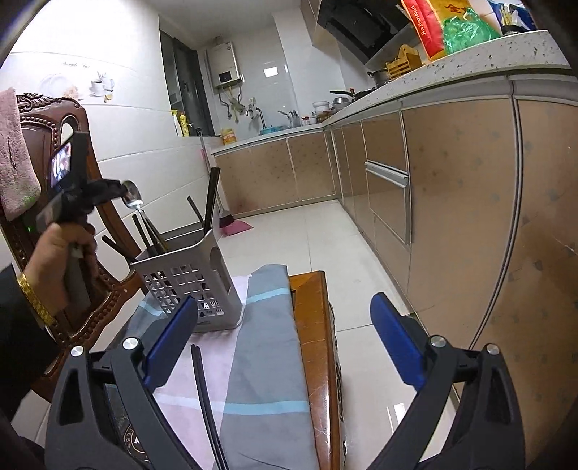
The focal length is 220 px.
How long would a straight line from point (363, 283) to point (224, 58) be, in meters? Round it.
2.77 m
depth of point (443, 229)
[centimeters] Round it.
45 cm
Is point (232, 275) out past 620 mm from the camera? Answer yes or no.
Yes
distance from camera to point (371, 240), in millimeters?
1192 mm
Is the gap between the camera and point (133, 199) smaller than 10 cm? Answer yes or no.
No
